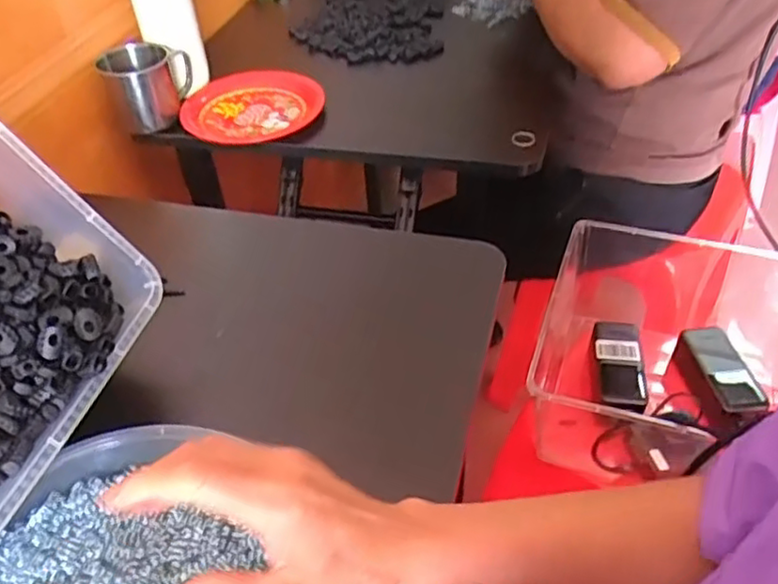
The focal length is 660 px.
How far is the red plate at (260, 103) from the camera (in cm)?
80.1
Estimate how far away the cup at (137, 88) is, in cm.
77.8
